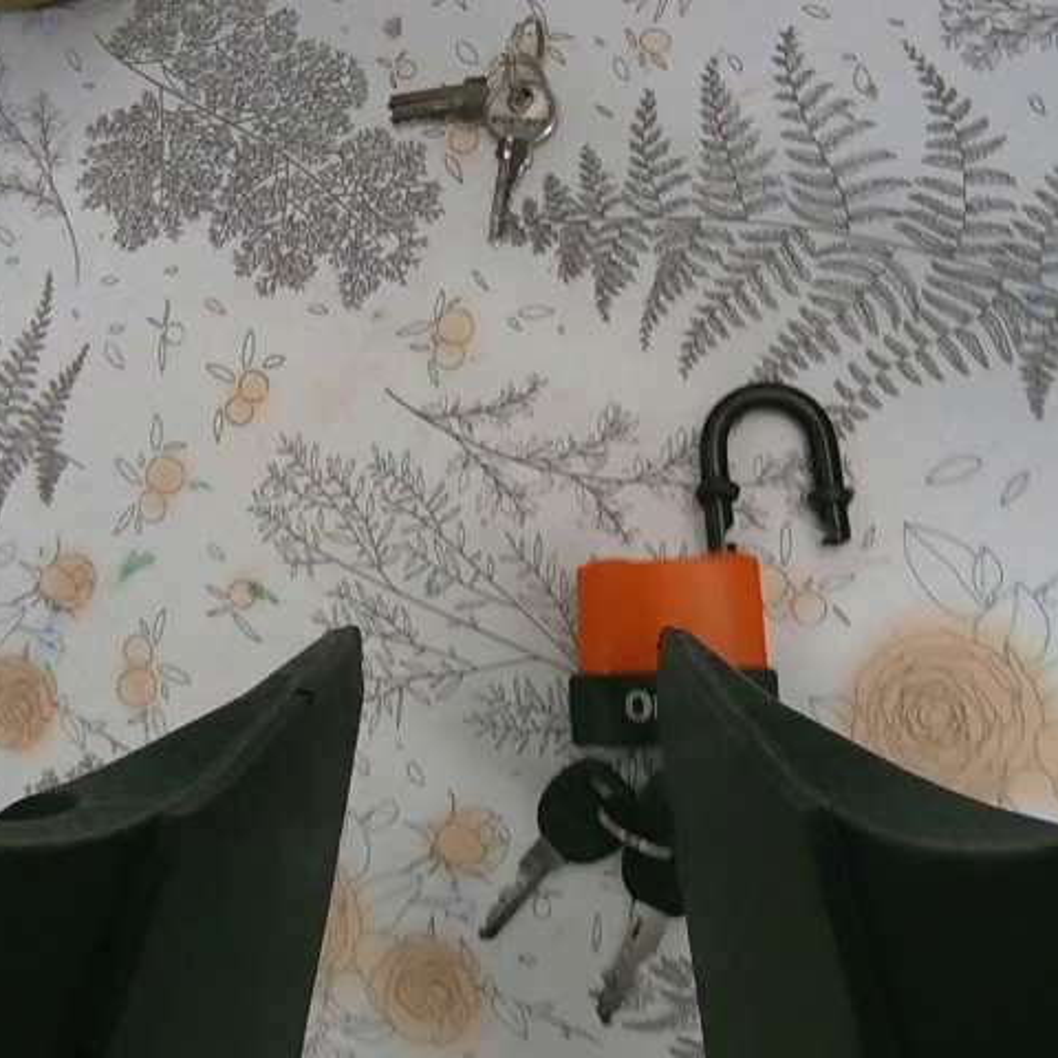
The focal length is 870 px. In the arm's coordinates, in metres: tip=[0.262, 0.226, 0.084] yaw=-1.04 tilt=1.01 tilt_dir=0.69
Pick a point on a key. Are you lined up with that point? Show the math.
Key: pixel (587, 787)
Where the gripper would land if lowered straight down: (567, 648)
Error right in the image ~ 0.003 m
Error up in the image ~ -0.033 m
Image right, in the arm's axes = (cos(yaw), sin(yaw)) = (cos(-1.04), sin(-1.04)) = (0.506, -0.862)
Image up, in the arm's axes = (-sin(yaw), cos(yaw)) = (0.862, 0.506)
Move = error right * image right + error up * image up = 0.003 * (0.506, -0.862) + (-0.033) * (0.862, 0.506) = (-0.027, -0.019) m
Goal = tip + move = (0.262, 0.226) + (-0.027, -0.019) = (0.235, 0.207) m
Distance to move = sqrt((-0.027)**2 + (-0.019)**2) = 0.033 m
Lined up (within 0.02 m)? 0.033 >= 0.02, so no
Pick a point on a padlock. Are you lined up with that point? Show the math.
Padlock: pixel (704, 596)
Where the gripper would land if lowered straight down: (567, 648)
Error right in the image ~ 0.031 m
Error up in the image ~ 0.012 m
Image right, in the arm's axes = (cos(yaw), sin(yaw)) = (cos(-1.04), sin(-1.04)) = (0.506, -0.862)
Image up, in the arm's axes = (-sin(yaw), cos(yaw)) = (0.862, 0.506)
Move = error right * image right + error up * image up = 0.031 * (0.506, -0.862) + 0.012 * (0.862, 0.506) = (0.026, -0.021) m
Goal = tip + move = (0.262, 0.226) + (0.026, -0.021) = (0.288, 0.205) m
Distance to move = sqrt(0.026**2 + (-0.021)**2) = 0.033 m
Lined up (within 0.02 m)? 0.033 >= 0.02, so no
